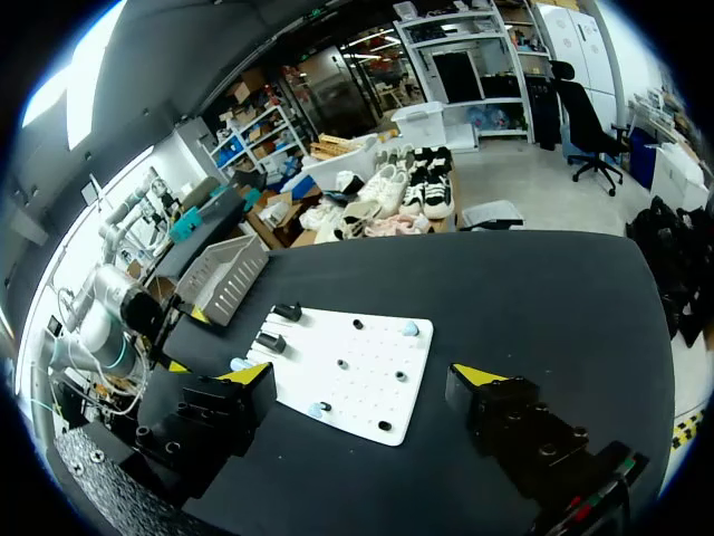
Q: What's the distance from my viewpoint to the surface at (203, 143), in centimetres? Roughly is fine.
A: 357 centimetres
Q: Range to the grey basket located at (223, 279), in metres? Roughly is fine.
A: 0.46 metres
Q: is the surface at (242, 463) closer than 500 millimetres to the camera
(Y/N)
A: Y
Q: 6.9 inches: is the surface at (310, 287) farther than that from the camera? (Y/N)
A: Y
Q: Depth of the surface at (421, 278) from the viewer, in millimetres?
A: 345 millimetres
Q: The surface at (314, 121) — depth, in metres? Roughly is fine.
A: 2.96 metres
